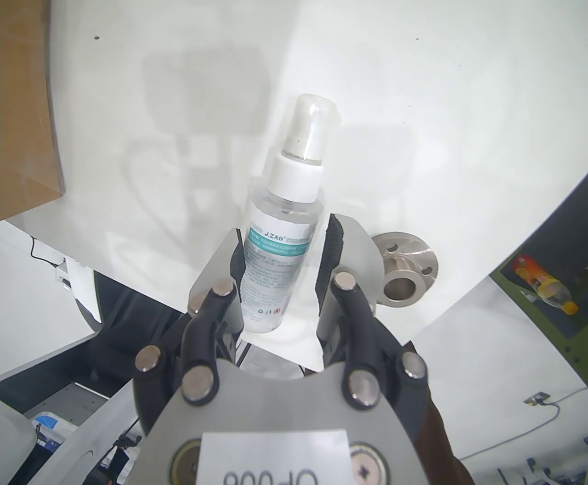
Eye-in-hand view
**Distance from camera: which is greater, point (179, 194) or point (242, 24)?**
Point (179, 194), I'd say.

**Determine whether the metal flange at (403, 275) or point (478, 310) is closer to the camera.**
Going with the metal flange at (403, 275).

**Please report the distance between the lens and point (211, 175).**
Roughly 15 cm.

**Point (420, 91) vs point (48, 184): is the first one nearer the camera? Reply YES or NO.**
YES

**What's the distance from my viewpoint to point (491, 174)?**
Its depth is about 12 cm.

